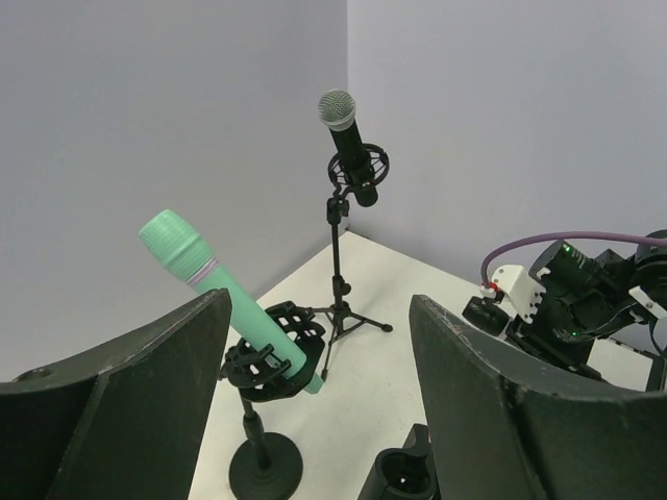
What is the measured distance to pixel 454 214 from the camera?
36.08 inches

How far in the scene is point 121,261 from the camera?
0.630 metres

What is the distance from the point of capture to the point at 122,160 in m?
0.574

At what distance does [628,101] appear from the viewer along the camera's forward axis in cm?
62.4

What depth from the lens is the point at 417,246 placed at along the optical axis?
1.034 meters

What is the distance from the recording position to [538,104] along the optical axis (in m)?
0.703

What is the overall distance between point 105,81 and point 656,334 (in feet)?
3.317

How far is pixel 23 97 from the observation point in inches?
18.00

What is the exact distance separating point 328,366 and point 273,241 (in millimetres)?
300

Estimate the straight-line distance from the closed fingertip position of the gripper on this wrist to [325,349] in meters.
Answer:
0.661

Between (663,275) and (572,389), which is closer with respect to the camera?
(572,389)

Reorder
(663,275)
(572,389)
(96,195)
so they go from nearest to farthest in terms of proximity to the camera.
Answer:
(572,389) → (663,275) → (96,195)

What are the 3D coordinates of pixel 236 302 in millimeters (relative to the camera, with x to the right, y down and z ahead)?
(-90, 45, 388)

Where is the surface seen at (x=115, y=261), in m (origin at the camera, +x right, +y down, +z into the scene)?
(-0.330, 0.011, 0.622)

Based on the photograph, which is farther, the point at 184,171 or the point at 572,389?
the point at 184,171

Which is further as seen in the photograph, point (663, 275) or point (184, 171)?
point (184, 171)

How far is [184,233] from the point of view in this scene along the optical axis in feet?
1.215

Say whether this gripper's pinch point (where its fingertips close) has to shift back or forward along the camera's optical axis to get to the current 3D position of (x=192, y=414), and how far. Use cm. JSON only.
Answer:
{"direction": "back", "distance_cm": 3.6}

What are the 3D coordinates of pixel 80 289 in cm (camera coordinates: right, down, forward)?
(-36.6, 5.0, 59.4)

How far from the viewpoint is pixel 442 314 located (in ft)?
0.386

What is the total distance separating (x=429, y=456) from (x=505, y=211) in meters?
0.648

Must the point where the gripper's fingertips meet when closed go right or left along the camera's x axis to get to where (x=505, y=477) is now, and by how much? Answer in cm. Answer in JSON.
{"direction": "right", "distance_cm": 3.5}

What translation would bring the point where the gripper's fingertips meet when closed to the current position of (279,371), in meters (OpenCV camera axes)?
(-0.041, 0.088, 0.218)

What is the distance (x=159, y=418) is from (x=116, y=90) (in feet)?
1.843

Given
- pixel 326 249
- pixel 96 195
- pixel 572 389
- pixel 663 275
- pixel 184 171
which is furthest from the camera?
pixel 326 249

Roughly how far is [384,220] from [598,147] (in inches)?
19.69

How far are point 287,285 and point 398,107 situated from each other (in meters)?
0.461
